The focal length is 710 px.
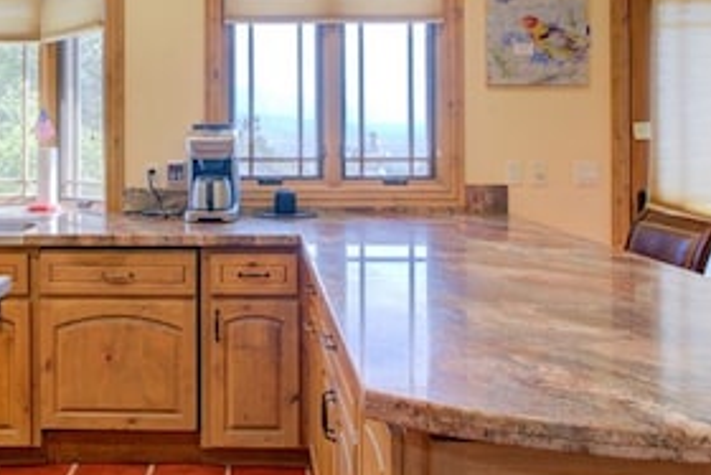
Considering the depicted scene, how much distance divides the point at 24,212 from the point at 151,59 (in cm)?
97

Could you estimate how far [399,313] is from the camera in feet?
4.97

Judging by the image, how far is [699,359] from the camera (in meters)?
1.30

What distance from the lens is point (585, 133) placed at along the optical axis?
134 inches

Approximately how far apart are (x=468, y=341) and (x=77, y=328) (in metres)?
1.83

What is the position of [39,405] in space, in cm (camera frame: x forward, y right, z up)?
(266, -123, -64)

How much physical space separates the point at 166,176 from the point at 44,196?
0.73 m

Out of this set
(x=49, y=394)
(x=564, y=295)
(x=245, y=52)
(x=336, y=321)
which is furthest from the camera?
(x=245, y=52)

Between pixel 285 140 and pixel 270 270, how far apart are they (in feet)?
2.68

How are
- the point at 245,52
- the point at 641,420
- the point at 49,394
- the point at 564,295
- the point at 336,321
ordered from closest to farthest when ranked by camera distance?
the point at 641,420 → the point at 336,321 → the point at 564,295 → the point at 49,394 → the point at 245,52

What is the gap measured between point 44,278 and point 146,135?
83cm

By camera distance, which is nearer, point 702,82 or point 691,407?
point 691,407

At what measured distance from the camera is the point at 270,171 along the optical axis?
329cm

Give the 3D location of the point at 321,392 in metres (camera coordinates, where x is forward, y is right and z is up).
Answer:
(2.26, -0.13, -0.46)

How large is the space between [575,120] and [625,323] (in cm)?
207

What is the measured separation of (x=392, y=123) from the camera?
335 centimetres

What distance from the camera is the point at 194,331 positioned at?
2.72m

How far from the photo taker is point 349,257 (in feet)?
7.11

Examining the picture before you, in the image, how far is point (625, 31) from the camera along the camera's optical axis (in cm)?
335

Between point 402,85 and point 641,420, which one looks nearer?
point 641,420

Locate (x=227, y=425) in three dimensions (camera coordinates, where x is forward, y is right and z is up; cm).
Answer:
(277, -51, -70)

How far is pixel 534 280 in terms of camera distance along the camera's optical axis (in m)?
1.89

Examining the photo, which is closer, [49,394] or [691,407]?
[691,407]
